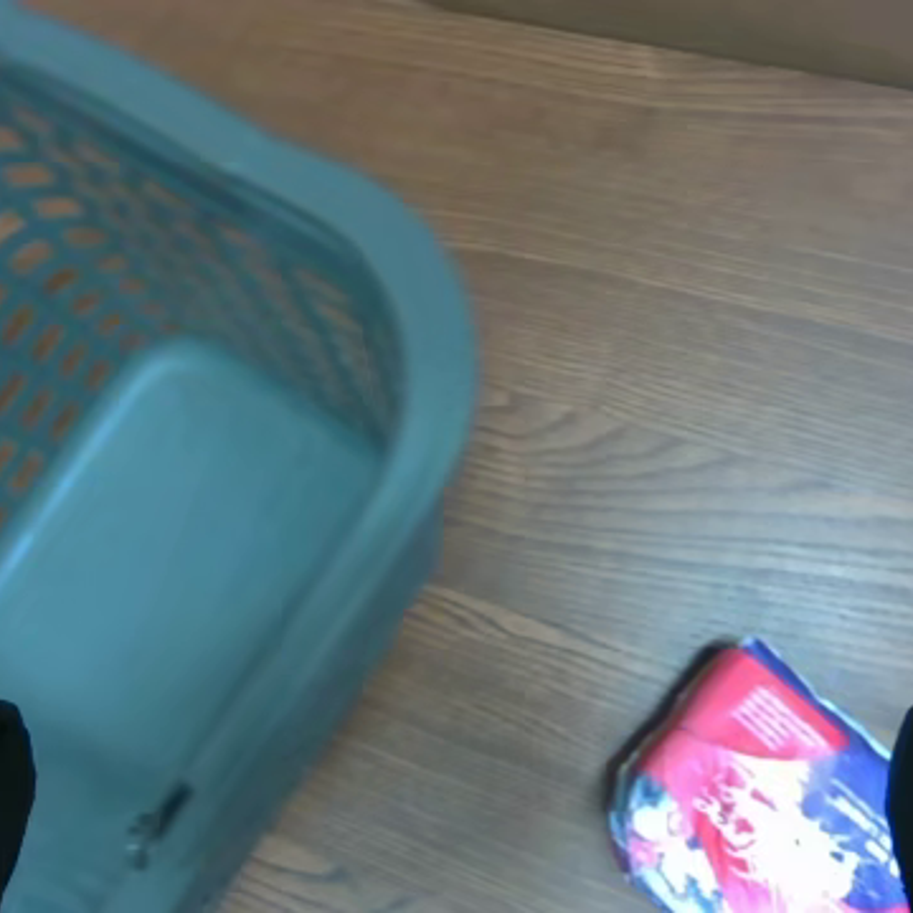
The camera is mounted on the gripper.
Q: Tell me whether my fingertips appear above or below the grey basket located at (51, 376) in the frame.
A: below
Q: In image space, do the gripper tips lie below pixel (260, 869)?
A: no
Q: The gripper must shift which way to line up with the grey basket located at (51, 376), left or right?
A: left
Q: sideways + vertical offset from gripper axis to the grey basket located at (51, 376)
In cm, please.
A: 22.3 centimetres to the left; 9.0 centimetres down
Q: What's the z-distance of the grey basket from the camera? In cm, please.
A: 46.3 centimetres
